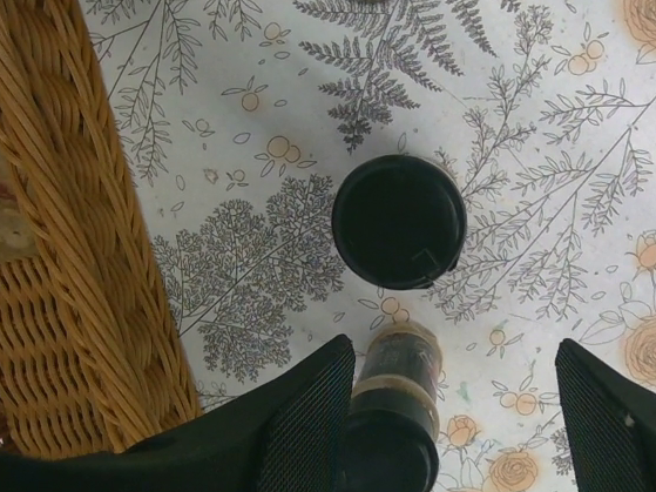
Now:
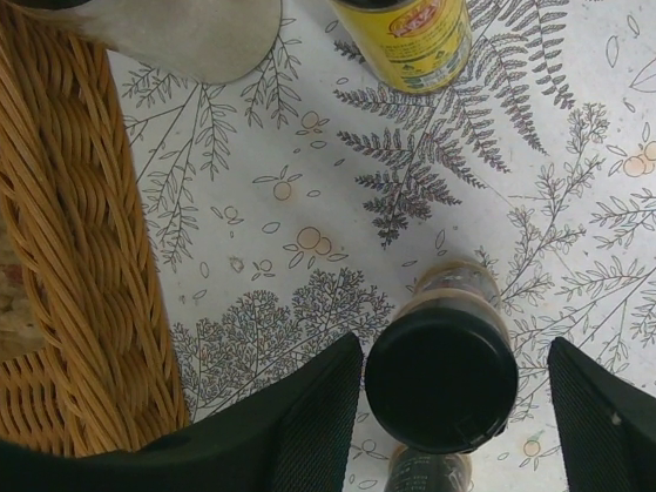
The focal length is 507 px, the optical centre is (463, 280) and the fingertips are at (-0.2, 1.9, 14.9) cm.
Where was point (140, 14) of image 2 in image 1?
out of view
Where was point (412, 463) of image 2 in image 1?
[387, 345]
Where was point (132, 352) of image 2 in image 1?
[117, 258]
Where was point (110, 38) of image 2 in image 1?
out of view
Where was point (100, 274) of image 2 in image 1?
[80, 181]
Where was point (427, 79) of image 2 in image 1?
out of view
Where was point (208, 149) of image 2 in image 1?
[175, 64]
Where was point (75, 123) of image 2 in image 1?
[44, 34]
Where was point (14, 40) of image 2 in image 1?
out of view
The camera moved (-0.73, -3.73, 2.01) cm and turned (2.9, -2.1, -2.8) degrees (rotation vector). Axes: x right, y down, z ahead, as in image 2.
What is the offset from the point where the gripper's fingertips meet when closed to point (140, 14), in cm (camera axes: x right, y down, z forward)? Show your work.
Match in image 1: out of view, so can't triangulate
Depth ≈ 14.8 cm
Right of the camera ≈ -9.6 cm
Down from the camera ≈ -7.9 cm
From the fingertips = (right, down, depth) − fingertips = (-9.6, -7.9, 14.8) − (-0.2, 1.9, 14.9) = (-9.4, -9.8, -0.1) cm
Between the fingers? no
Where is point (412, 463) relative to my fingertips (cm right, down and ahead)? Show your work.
Match in image 1: (387, 345)
Lens distortion: small
With the camera's turn undone = (387, 345) rotated by (-2.9, 2.1, 2.8) degrees = (402, 368)
Disparity in y = 368 − 463 = -95 px
Pixels from centre = 368 − 280 = 88 px
Depth = (focal length × move down − pixels from centre × move ahead) ÷ disparity = (507 × (-3.73) − 88 × 2.01) ÷ (-95) = (-1891.11 − 176.88) ÷ (-95) = -2067.99 ÷ (-95) = 21.8 cm
Right of the camera = (x − centre x) × depth ÷ focal length = (412 − 463) × 21.8 ÷ 507 = -2.2 cm
Down from the camera = (y − centre y) × depth ÷ focal length = (463 − 280) × 21.8 ÷ 507 = 7.9 cm
From the fingertips = (right, down, depth) − fingertips = (-2.2, 7.9, 21.8) − (-0.2, 1.9, 14.9) = (-2.0, 6.0, 6.9) cm
Between the fingers? no
